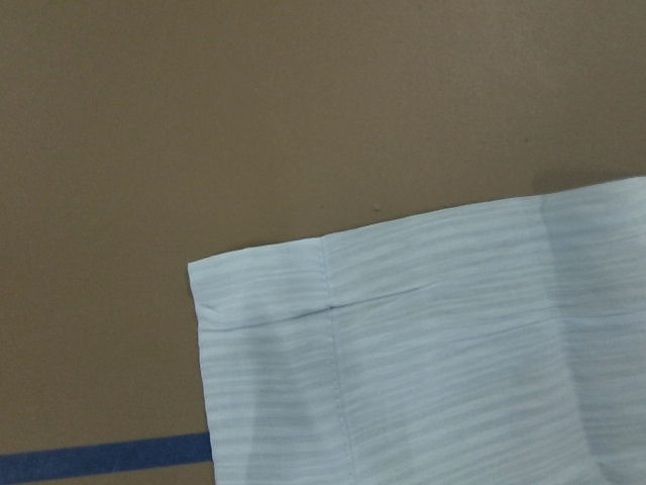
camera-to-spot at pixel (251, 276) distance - 17 centimeters
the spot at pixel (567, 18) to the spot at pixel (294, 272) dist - 16 centimeters
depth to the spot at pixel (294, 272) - 17 centimeters
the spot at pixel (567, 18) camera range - 20 centimeters
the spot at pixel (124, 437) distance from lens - 16 centimeters
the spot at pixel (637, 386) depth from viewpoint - 18 centimeters
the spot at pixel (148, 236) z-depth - 17 centimeters
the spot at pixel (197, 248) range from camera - 17 centimeters
